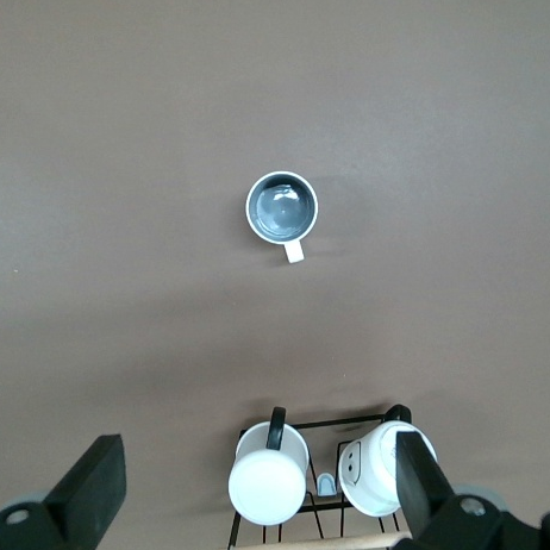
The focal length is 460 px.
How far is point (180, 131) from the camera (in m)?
0.612
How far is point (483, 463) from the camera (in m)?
0.660
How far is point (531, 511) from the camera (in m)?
0.667
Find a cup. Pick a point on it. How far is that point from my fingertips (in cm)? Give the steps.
Where the fingertips would meet: at (260, 441), depth ≈ 16.4 cm
Cup: at (268, 476), depth ≈ 49.4 cm
Forward = object depth − fingertip depth = 49.4 − 16.4 = 33.0 cm
Right of the fingertips ≈ -1.4 cm
Down from the fingertips ≈ 16.0 cm
Total distance = √(forward² + right² + down²) = √(33.0² + (-1.4)² + 16.0²) = 36.7 cm
